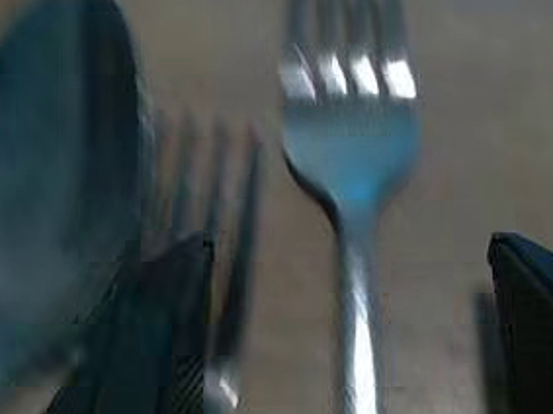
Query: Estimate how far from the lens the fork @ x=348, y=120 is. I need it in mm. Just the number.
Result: 129
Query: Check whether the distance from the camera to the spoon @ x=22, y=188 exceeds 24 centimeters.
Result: Nope.
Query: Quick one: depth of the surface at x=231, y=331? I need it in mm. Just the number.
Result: 112
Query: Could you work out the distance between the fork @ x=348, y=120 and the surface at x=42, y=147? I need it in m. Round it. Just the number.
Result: 0.05
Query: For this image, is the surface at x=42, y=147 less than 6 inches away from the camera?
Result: Yep.
